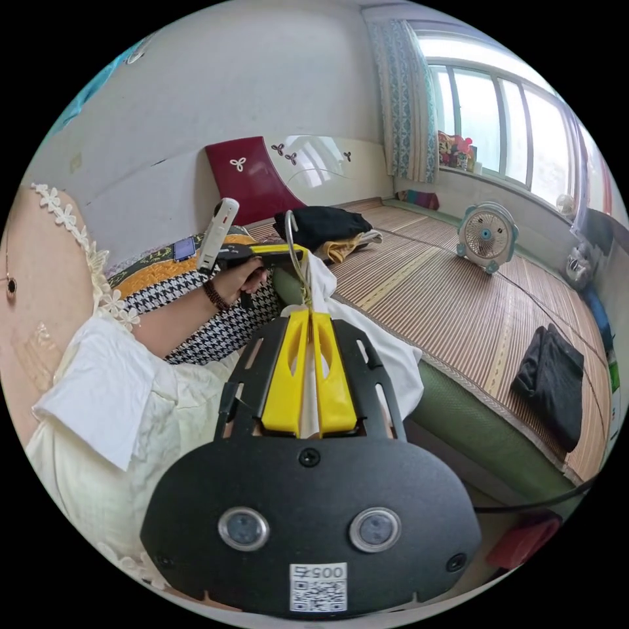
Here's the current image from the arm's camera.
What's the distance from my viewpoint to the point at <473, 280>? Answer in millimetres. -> 646 millimetres.
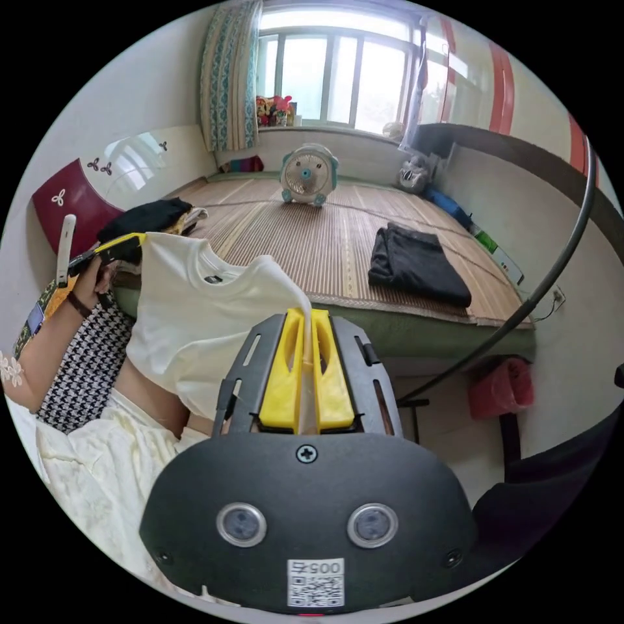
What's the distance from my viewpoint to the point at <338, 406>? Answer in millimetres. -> 64 millimetres.
